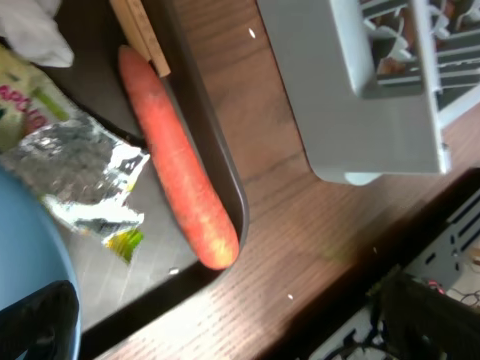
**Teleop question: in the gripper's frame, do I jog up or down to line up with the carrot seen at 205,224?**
down

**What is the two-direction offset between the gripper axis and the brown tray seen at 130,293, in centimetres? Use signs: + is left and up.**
[+6.1, -7.8]

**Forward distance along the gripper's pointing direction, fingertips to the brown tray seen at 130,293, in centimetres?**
7.8

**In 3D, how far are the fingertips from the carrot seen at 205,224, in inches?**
3.6

